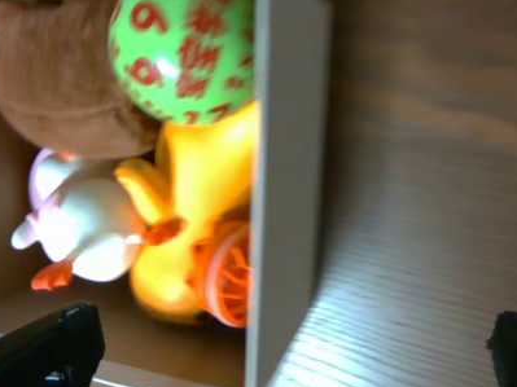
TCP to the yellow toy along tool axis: 113 millimetres
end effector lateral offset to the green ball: 39 millimetres to the left
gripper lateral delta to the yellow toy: 51 millimetres to the left
